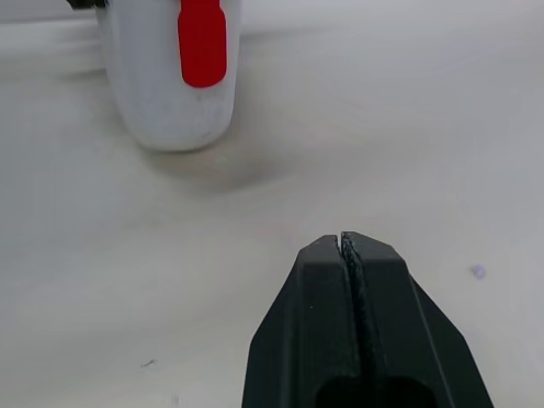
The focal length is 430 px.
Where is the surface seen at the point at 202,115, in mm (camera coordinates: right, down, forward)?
(-29, -36, 181)

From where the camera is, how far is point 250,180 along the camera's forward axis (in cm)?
17.4

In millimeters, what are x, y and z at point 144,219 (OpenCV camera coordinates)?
(-46, 6, 157)

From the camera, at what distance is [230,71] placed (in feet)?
0.604

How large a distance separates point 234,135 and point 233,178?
30 mm

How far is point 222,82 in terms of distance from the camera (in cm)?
18.0

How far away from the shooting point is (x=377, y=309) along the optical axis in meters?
0.064

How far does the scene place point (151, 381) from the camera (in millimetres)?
111

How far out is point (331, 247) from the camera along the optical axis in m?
0.085

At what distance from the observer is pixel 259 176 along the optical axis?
0.578ft

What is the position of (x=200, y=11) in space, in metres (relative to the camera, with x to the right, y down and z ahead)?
(-0.025, -0.068, 0.156)

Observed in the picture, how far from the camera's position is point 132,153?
0.184 metres

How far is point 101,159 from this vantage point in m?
0.181
